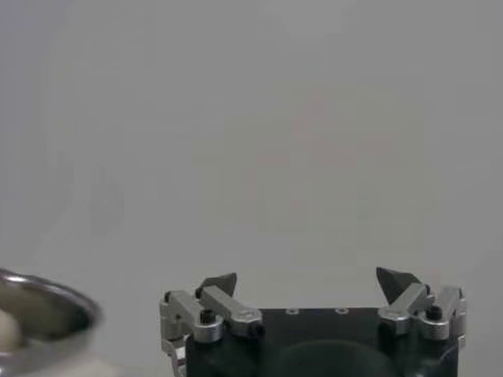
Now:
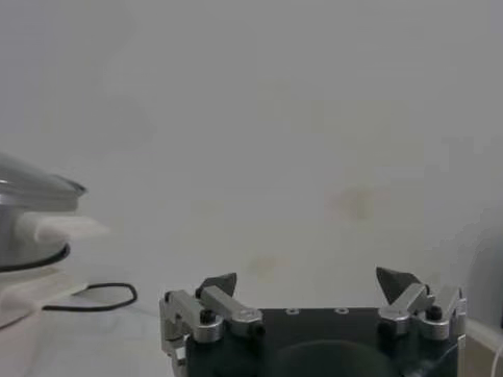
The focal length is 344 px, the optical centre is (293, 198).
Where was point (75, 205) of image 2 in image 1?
[84, 346]
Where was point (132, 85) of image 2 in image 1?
[169, 178]
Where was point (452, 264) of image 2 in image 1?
out of view
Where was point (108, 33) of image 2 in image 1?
[147, 130]
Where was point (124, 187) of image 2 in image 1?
[161, 282]
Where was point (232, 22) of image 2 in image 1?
[264, 107]
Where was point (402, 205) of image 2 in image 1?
[466, 291]
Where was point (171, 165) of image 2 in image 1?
[206, 256]
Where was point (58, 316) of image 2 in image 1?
out of view
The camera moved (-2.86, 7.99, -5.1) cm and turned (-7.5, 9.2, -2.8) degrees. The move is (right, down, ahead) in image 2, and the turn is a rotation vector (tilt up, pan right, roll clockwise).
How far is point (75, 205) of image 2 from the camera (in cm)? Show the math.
Same point in image 1: (84, 346)
Lens distortion: small
Without the rotation = (84, 346) rotated by (7.5, -9.2, 2.8) degrees = (6, 297)
Shift in y = 297 - 205 = 92 px
Pixels from centre = 297 - 198 = 99 px
Depth = (focal length × move down - pixels from centre × move ahead) / shift = (344 × 7.99 - 99 × (-5.1)) / 92 = (2748.56 - (-504.9)) / 92 = 3253.46 / 92 = 35.4 cm
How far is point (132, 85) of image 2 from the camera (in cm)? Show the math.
Same point in image 1: (169, 178)
Lens distortion: small
Without the rotation = (169, 178) rotated by (7.5, -9.2, 2.8) degrees = (101, 121)
Shift in y = 121 - 85 = 36 px
Pixels from centre = 121 - 198 = -77 px
Depth = (focal length × move down - pixels from centre × move ahead) / shift = (344 × 7.99 - (-77) × (-5.1)) / 36 = (2748.56 - 392.7) / 36 = 2355.86 / 36 = 65.4 cm
